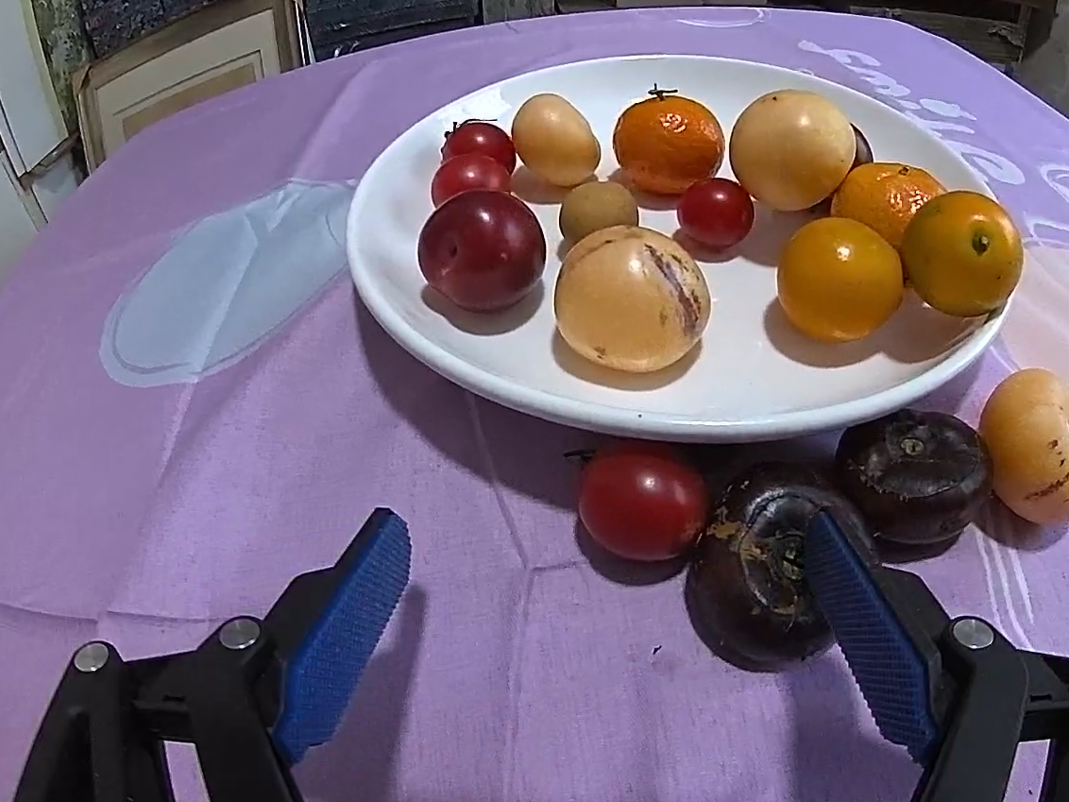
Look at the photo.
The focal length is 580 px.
### Drawing a vertical divider line midway between the red tomato near (645, 501) and the dark brown fruit near (918, 471), which side of it is the red tomato near (645, 501) on, right or left?
left

### Is a rightward move in the image the correct choice for getting from the tan round fruit near (630, 297) to the dark brown fruit near (918, 471)?
yes

### Sweeping your gaze up the frame from its lower edge, which would you notice first, the tan round fruit near (630, 297) or the red tomato near (645, 501)?
the red tomato

